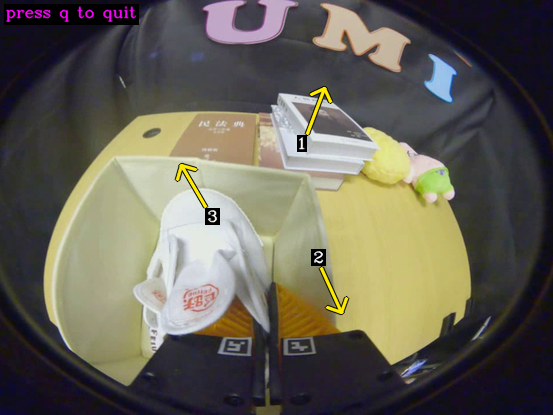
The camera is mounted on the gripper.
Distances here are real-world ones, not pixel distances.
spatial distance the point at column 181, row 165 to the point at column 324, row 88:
71 cm
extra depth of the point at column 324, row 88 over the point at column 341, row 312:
34 cm
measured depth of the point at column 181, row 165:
16 cm
